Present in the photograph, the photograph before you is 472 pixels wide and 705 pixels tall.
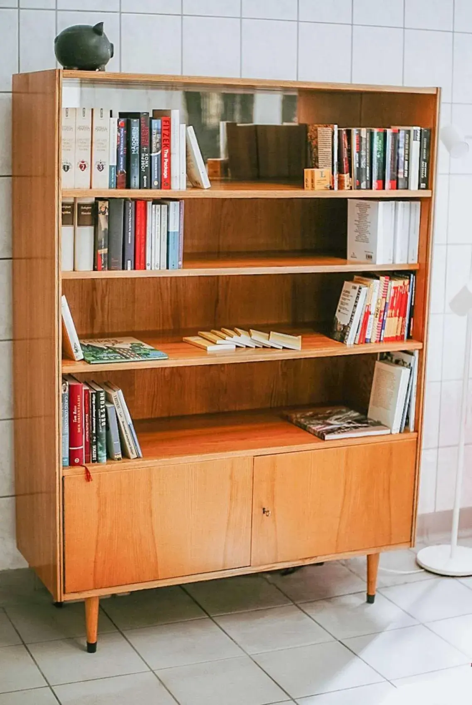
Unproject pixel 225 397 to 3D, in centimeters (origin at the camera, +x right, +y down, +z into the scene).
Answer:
(-4, 15, 331)

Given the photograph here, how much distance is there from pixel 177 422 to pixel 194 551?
18.3 inches

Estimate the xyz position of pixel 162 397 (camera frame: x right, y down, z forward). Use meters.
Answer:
(-0.24, 0.15, 3.21)

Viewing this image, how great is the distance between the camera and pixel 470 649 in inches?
115

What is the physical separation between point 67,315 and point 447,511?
6.09ft

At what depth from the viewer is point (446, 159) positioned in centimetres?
354

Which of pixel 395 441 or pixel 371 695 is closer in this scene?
pixel 371 695

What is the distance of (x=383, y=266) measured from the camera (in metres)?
3.02

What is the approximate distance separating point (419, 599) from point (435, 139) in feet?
4.90

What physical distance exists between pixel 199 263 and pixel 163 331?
34 centimetres

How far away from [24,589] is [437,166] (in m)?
1.98

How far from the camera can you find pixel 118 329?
3096 millimetres

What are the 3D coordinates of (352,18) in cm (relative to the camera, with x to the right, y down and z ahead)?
(39, -113, 329)

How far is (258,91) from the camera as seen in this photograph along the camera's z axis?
117 inches

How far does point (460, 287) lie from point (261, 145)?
1027 millimetres

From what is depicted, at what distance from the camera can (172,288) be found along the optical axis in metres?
3.15

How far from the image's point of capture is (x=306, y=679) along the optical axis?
8.89 feet

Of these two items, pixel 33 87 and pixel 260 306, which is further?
pixel 260 306

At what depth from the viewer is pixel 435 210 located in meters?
3.42

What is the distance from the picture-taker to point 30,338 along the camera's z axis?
2.88m
